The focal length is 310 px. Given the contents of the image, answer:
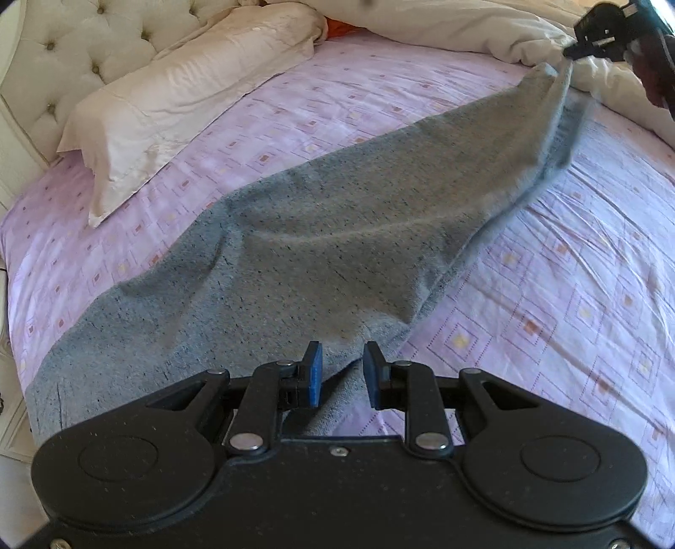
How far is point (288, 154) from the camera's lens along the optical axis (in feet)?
1.125

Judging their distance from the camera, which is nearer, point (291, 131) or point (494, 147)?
point (494, 147)

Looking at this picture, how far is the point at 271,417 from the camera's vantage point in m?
0.069

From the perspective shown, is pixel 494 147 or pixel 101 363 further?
pixel 494 147

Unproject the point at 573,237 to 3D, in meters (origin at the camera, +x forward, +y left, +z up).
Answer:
(0.225, -0.208, 0.034)

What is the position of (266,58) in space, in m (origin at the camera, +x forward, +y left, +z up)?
(0.511, 0.149, 0.435)

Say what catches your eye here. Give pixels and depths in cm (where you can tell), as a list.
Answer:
- dark sleeve [658,71]
- tufted headboard [85,38]
- lilac bed sheet [569,275]: 20.9 cm
- cream pillow [182,101]: 43.3 cm

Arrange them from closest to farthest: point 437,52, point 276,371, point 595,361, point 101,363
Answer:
point 276,371 < point 595,361 < point 101,363 < point 437,52

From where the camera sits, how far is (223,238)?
262mm

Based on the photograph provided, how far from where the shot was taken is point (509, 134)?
0.285 m

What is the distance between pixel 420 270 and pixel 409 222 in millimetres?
42

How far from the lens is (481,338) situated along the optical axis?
20.1cm

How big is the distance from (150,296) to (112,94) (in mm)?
474

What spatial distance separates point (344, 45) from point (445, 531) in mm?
737

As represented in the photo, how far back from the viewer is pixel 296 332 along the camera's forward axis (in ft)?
0.721

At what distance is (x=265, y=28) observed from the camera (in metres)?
0.491

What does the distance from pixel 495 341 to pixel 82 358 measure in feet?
1.150

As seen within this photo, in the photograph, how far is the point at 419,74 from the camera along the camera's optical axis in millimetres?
416
